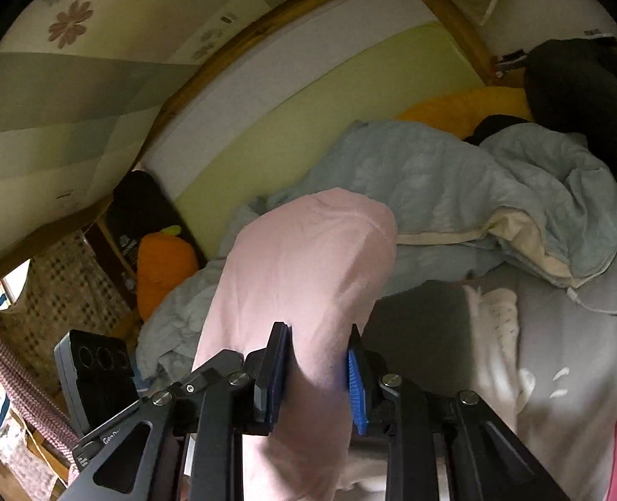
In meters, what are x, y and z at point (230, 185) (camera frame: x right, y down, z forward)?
(-0.322, -0.272, 1.013)

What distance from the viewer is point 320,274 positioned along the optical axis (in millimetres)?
133

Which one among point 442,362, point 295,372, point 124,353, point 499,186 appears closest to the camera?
point 295,372

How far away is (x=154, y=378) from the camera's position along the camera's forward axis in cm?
76.7

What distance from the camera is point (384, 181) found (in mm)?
552

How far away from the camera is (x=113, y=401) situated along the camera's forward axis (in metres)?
0.12

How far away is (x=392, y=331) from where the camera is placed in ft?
0.70

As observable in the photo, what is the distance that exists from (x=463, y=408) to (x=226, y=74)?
1137mm

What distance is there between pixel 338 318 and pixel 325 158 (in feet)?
2.37

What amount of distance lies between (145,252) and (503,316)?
129.4 cm

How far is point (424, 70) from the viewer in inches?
27.59

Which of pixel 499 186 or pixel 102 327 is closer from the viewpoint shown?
pixel 499 186

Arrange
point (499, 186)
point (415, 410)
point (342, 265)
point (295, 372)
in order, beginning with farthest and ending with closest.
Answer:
point (499, 186), point (342, 265), point (295, 372), point (415, 410)

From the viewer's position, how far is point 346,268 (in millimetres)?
128

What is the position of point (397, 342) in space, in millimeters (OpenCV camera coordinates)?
(77, 79, 204)

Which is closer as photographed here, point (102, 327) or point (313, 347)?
point (313, 347)

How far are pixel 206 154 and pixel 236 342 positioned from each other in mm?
1034

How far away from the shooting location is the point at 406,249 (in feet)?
1.37

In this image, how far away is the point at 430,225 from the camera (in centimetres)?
40.4

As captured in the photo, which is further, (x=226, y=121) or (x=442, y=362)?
(x=226, y=121)

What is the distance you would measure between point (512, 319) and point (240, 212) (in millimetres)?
897

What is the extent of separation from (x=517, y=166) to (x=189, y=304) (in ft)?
3.16

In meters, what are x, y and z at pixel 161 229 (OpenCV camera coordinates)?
(-0.701, -0.109, 1.087)
